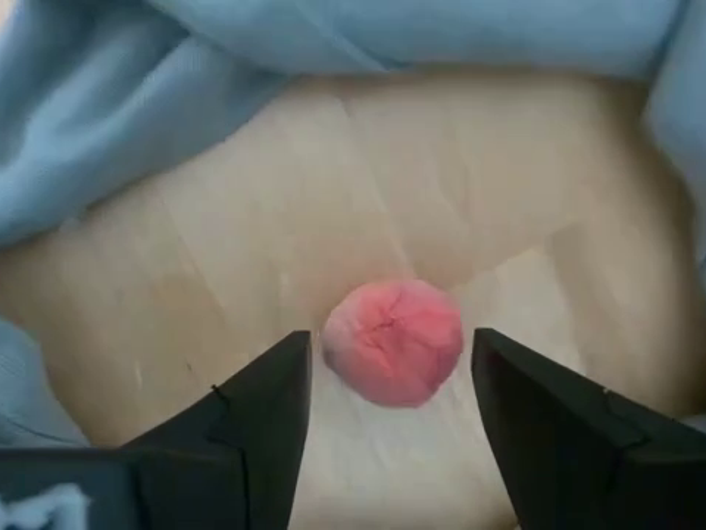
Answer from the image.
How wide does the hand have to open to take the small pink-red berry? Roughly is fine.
28mm
